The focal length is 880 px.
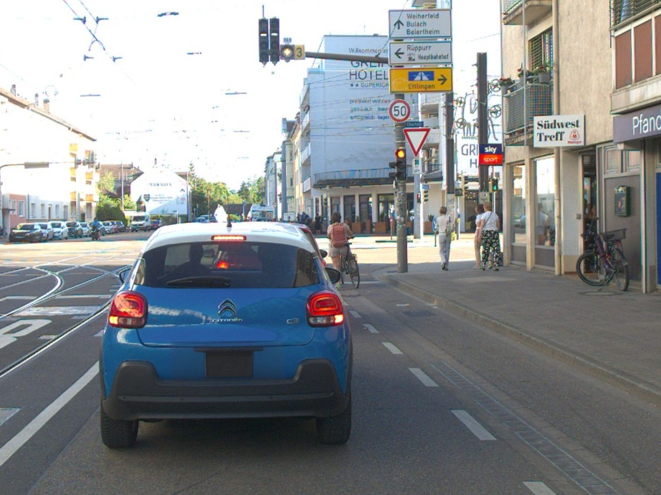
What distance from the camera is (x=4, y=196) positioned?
247 ft

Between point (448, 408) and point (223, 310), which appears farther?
point (448, 408)

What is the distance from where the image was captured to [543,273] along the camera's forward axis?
19.7m

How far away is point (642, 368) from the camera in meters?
8.19

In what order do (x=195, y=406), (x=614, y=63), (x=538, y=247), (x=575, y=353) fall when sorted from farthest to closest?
(x=538, y=247) → (x=614, y=63) → (x=575, y=353) → (x=195, y=406)

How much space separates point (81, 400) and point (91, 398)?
86 millimetres

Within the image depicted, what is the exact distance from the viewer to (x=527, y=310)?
13.0 m

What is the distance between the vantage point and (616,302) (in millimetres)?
13465

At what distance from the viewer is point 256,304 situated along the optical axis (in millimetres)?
5598

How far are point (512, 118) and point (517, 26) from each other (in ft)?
9.23

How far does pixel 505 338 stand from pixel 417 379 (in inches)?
117

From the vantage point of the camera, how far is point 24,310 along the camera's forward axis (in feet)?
48.8

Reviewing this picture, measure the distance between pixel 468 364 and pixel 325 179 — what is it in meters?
65.1

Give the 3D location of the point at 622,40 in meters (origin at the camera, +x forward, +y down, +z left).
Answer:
(14.41, -3.27, -4.82)

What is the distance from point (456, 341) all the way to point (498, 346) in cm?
75

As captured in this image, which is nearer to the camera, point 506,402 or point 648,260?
point 506,402

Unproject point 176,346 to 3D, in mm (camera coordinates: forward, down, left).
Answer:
(5506, 594, 966)

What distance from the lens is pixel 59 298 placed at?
16.9m

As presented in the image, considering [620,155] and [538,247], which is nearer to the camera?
[620,155]

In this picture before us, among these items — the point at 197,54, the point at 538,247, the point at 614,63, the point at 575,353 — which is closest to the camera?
the point at 575,353

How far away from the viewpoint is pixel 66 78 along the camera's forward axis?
50.4 m

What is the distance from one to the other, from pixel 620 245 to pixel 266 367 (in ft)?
37.8

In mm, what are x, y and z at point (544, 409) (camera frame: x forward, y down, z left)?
(7260, 1272, -1762)
